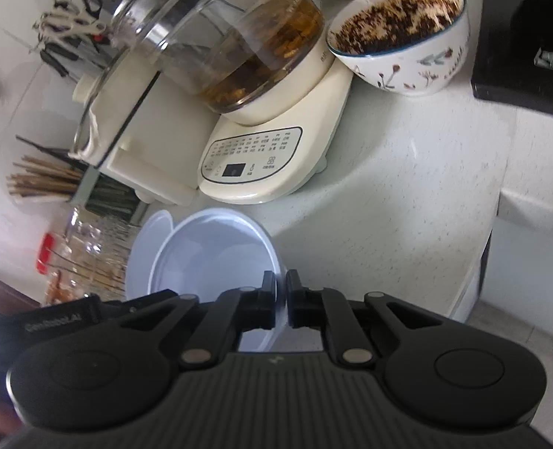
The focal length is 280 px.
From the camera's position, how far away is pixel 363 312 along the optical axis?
0.087 meters

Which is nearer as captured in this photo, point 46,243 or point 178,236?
point 178,236

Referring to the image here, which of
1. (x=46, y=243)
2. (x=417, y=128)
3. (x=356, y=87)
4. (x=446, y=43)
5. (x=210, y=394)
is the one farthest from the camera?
(x=46, y=243)

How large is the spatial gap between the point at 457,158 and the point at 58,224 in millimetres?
629

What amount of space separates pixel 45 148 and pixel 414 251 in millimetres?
579

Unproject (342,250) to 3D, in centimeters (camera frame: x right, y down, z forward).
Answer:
(4.5, 1.8, 18.4)

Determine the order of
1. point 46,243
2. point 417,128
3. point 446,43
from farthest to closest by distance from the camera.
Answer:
point 46,243
point 417,128
point 446,43

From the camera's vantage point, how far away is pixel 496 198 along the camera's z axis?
4.85 inches

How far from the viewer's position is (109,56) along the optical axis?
336mm

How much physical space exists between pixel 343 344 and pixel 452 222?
120mm

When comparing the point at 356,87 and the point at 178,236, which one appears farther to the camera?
the point at 356,87

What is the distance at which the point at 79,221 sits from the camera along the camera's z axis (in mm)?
300

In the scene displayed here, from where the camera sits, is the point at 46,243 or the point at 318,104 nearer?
the point at 318,104

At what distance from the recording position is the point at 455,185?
5.68 inches

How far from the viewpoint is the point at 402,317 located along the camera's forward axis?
7.8cm

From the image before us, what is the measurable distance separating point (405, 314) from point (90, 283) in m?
0.350

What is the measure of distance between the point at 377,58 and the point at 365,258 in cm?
12.8

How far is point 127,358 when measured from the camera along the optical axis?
0.170 feet

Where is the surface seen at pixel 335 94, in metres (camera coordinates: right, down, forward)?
(0.047, -0.103, 0.199)

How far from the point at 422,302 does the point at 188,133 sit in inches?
11.65

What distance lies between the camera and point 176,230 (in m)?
0.185

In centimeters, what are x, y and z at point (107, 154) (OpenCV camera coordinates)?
(-19.7, -7.9, 26.9)

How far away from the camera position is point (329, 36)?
181 millimetres
